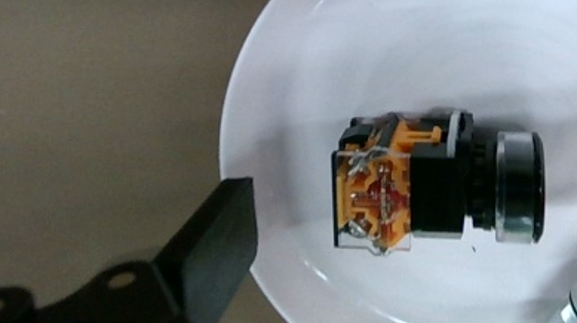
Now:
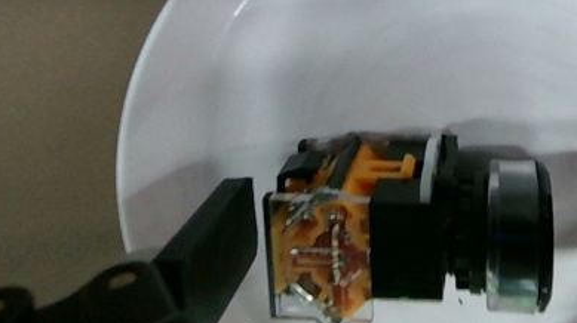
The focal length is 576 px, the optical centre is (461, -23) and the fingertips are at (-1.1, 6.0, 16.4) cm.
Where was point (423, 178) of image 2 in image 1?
[448, 141]
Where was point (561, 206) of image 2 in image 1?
[552, 170]
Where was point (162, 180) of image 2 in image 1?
[251, 147]
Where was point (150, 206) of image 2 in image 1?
[242, 168]
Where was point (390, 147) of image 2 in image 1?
[421, 123]
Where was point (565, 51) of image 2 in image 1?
[555, 48]
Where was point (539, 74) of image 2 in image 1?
[535, 65]
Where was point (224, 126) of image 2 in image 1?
[297, 106]
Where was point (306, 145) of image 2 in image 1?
[356, 122]
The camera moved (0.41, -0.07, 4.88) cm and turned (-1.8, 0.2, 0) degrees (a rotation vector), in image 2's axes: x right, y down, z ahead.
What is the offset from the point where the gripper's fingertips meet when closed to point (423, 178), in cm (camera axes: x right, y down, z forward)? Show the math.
Match in image 1: (448, 141)
Lens distortion: small
With the camera's turn undone = (448, 141) rotated by (1.8, -0.2, 0) degrees = (446, 122)
Parallax in y = 122 - 178 = -56 px
Pixels from centre = 122 - (-23) = 145 px
Depth = (focal length · move down - pixels from centre · move ahead) / parallax = (576 · (-0.07) - 145 · 4.88) / (-56) = (-40.32 - 707.6) / (-56) = -747.92 / (-56) = 13.4 cm
Right of the camera = (x - centre x) · depth / focal length = (423 - 461) · 13.4 / 576 = -0.9 cm
Down from the camera = (y - centre y) · depth / focal length = (178 - (-23)) · 13.4 / 576 = 4.7 cm
Offset = (right, down, depth) - fingertips = (-0.9, 4.7, 13.4) - (-1.1, 6.0, 16.4) = (0.2, -1.3, -3.0) cm
If I closed now, would that point be between the fingertips? maybe
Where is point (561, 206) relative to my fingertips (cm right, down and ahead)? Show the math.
Match in image 1: (552, 170)
Lens distortion: small
With the camera's turn undone = (552, 170) rotated by (1.8, -0.2, 0) degrees = (549, 150)
Parallax in y = 150 - 206 = -56 px
Pixels from centre = 150 - (-23) = 173 px
Depth = (focal length · move down - pixels from centre · move ahead) / parallax = (576 · (-0.07) - 173 · 4.88) / (-56) = (-40.32 - 844.24) / (-56) = -884.56 / (-56) = 15.8 cm
Right of the camera = (x - centre x) · depth / focal length = (561 - 461) · 15.8 / 576 = 2.7 cm
Down from the camera = (y - centre y) · depth / focal length = (206 - (-23)) · 15.8 / 576 = 6.3 cm
Offset = (right, down, depth) - fingertips = (2.7, 6.3, 15.8) - (-1.1, 6.0, 16.4) = (3.8, 0.3, -0.6) cm
If I closed now, would that point be between the fingertips? maybe
